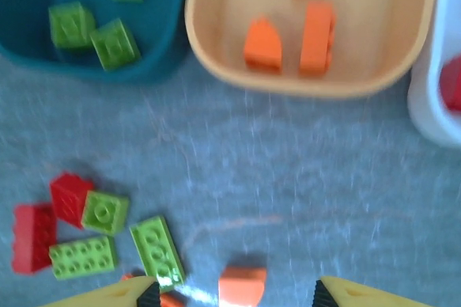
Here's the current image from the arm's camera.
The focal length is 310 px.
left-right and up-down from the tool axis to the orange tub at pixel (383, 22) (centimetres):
right by 12.3; up by 7.4
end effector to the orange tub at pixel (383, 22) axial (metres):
0.218
